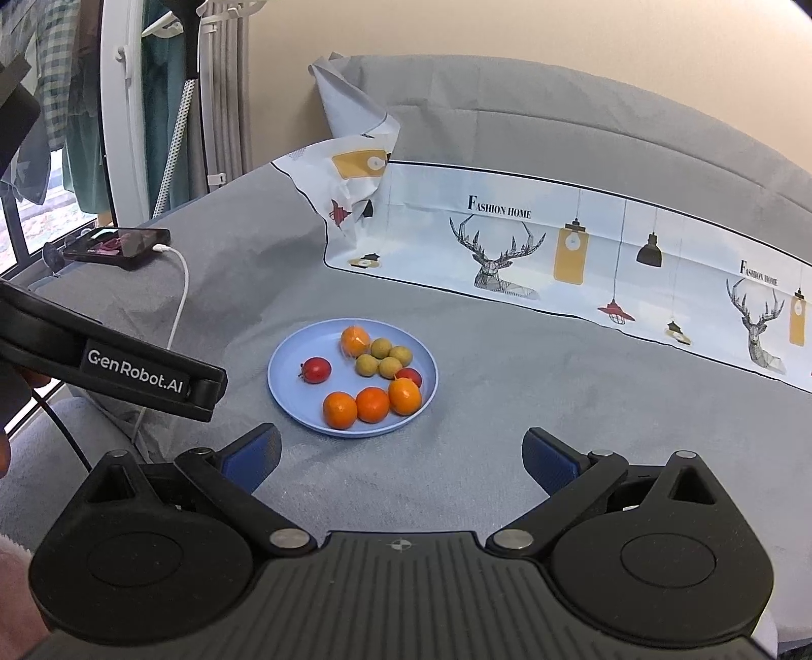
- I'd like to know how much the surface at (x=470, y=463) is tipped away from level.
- around 0 deg
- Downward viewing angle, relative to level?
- around 35 deg
